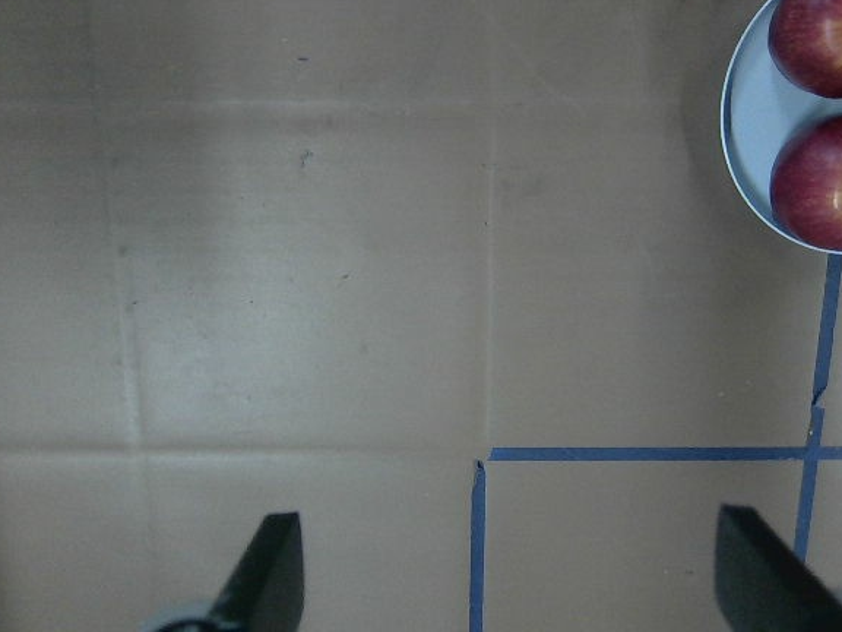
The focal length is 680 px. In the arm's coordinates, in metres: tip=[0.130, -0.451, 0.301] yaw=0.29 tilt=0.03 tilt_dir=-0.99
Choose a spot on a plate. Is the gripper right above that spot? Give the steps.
Plate: pixel (765, 108)
Where the gripper would land: (472, 309)
Error right in the picture ≈ 0.187 m
Error up in the picture ≈ 0.128 m
Picture right, in the arm's axes = (cos(yaw), sin(yaw)) = (cos(0.29), sin(0.29)) = (0.958, 0.286)
Picture up, in the arm's axes = (-sin(yaw), cos(yaw)) = (-0.286, 0.958)
Move = error right · picture right + error up · picture up = 0.187 · (0.958, 0.286) + 0.128 · (-0.286, 0.958) = (0.143, 0.176) m
Target = tip + move = (0.130, -0.451) + (0.143, 0.176) = (0.273, -0.275) m
Distance to move = √(0.143² + 0.176²) = 0.227 m
Lined up (within 0.02 m)? 0.227 ≥ 0.02, so no
